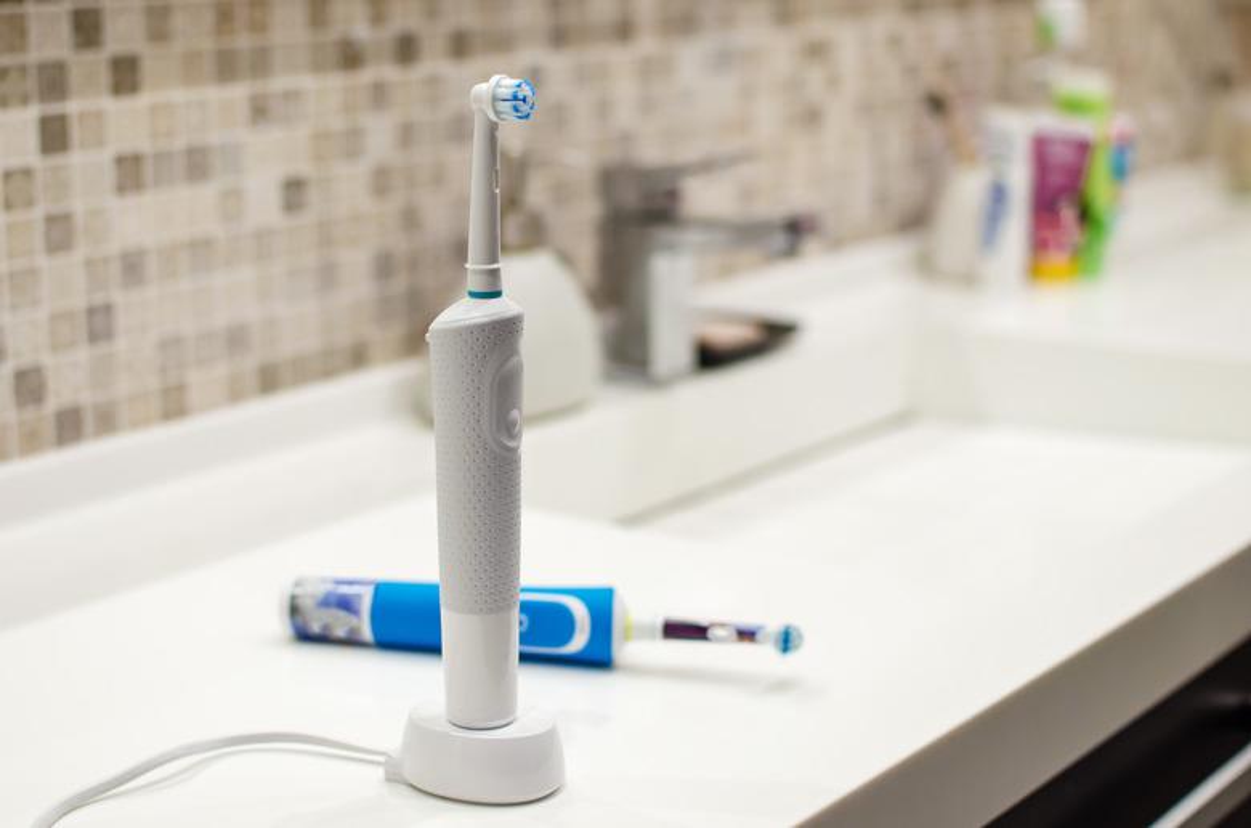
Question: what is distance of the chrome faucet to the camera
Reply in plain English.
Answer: The depth at the chrome faucet is 1.573 m.

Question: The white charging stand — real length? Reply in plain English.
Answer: The actual length of the white charging stand is close to 0.064 m.

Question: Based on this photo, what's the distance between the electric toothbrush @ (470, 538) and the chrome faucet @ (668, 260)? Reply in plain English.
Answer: The vector from the electric toothbrush @ (470, 538) to the chrome faucet @ (668, 260) has a length of 0.619 m.

